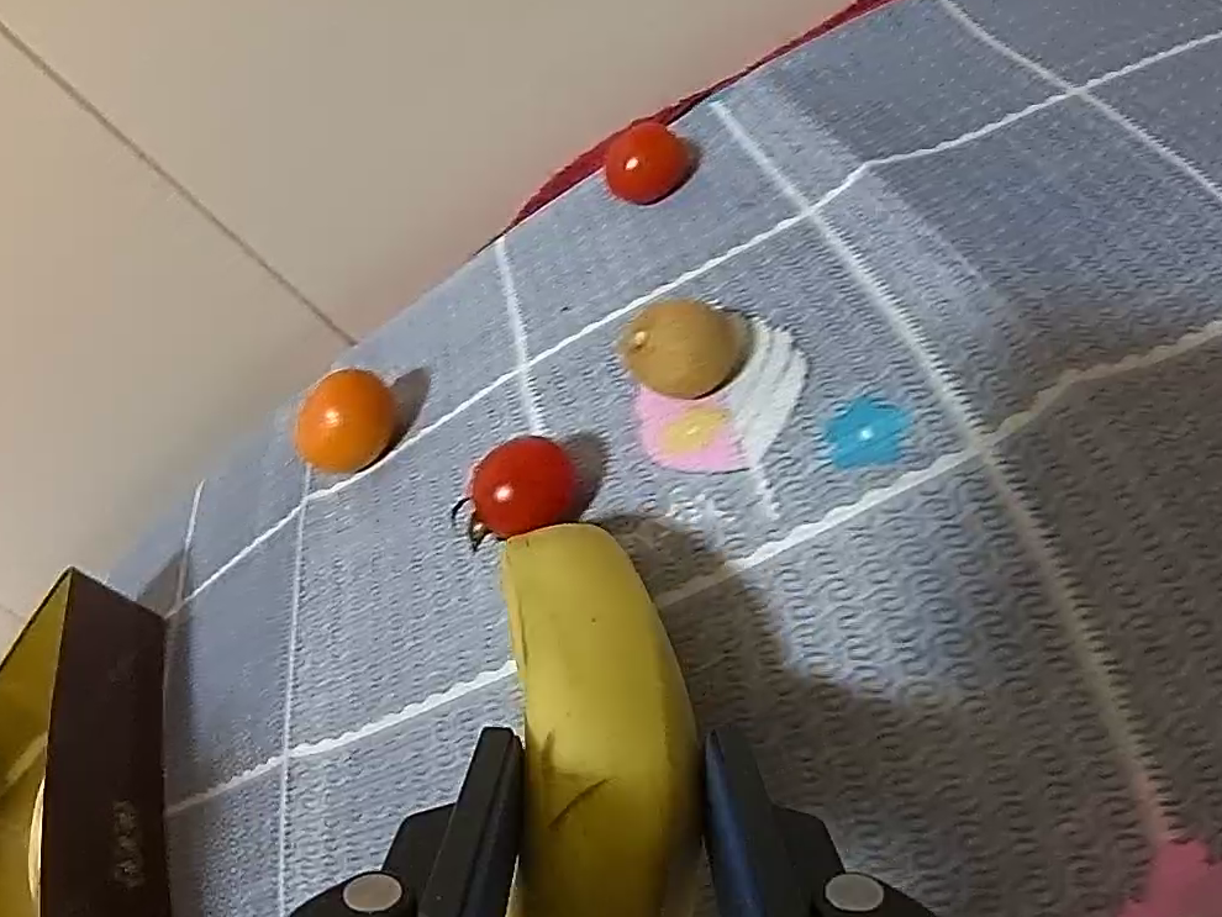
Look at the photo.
**Please say whether the brownish fruit near [684, 348] is too wide for gripper fingers that open to 5 centimetres.**
No

**Along the camera's depth axis, is the banana farther or closer than the tomato near [649, 158]?**
Closer

**What is the depth of the brownish fruit near [684, 348] relative to the banana, as seen from the camera: farther or closer?**
Farther

